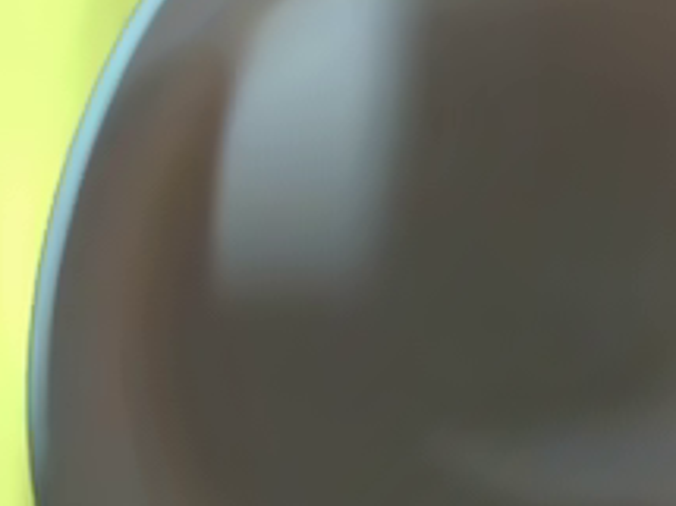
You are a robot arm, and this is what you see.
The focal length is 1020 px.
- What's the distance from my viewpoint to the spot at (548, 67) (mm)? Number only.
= 143
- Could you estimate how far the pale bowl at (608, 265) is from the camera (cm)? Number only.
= 15.1
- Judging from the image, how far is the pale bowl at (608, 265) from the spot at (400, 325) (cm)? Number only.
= 3.1
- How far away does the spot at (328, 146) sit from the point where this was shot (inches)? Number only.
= 5.3
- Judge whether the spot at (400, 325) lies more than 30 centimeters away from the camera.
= Nope
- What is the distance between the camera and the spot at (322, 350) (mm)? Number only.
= 138
